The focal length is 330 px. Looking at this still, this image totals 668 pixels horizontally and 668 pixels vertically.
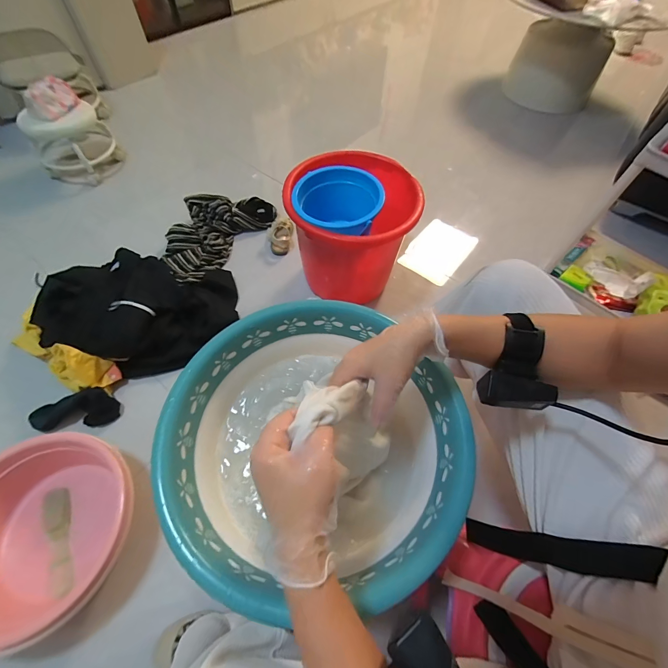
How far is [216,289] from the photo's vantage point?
93.1cm

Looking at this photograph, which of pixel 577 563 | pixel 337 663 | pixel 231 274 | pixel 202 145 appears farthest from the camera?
pixel 202 145

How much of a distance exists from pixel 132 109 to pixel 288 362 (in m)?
1.63

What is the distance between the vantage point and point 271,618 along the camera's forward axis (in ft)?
0.98

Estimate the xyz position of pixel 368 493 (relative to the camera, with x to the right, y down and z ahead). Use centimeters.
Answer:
(4.8, 22.0, 44.9)

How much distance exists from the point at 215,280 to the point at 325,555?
843 millimetres

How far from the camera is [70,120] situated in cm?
115.8

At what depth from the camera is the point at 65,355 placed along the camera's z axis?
0.71 m

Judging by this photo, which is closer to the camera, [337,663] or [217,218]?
[337,663]

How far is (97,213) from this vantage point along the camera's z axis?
45.21 inches

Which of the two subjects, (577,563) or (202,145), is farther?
(202,145)

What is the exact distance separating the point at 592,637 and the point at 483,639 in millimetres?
160

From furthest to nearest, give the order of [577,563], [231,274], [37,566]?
[231,274] > [37,566] > [577,563]

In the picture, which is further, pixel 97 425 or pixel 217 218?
pixel 217 218

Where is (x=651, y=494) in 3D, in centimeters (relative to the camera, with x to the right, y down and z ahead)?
(32.2, 16.3, 33.1)

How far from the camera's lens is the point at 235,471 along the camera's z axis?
45.6 cm

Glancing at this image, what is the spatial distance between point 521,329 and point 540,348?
0.03 m

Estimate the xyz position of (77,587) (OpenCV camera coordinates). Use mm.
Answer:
(-450, 445, 571)

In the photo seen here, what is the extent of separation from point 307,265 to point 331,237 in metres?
0.26

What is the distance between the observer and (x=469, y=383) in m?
0.56

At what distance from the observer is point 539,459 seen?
0.39 metres

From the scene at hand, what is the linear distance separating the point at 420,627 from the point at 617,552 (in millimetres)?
243

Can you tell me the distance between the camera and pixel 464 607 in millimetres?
457
